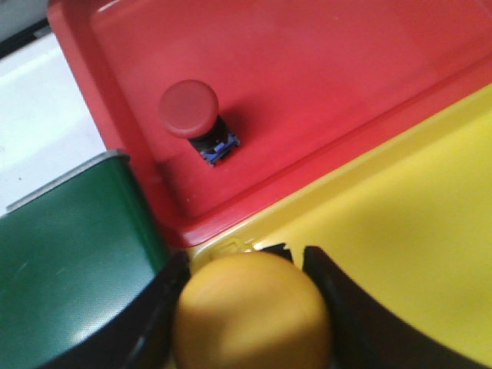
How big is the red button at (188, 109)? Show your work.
Actual span ≈ 3.7 cm
Edges: (158, 109), (217, 109)
Span in pixels = 217 - 158 = 59 px
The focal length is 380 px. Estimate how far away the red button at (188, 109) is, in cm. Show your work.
Depth = focal length × actual span / span in pixels = 380 × 3.7 / 59 = 23.8 cm
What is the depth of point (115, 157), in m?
0.242
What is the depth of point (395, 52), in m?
0.301
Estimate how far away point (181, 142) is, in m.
0.309
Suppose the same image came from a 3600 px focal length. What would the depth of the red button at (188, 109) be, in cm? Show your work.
Depth = focal length × actual span / span in pixels = 3600 × 3.7 / 59 = 225.8 cm
